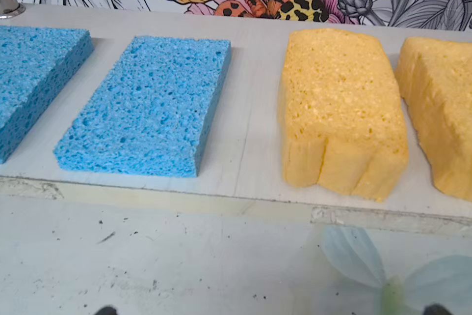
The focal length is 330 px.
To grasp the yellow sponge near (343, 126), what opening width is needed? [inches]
The yellow sponge near (343, 126) is approximately 2.5 inches in width.
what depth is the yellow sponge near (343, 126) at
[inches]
From the lens, the yellow sponge near (343, 126) is about 6.2 inches away.
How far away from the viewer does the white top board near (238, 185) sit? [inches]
The camera is separated from the white top board near (238, 185) by 6.9 inches.
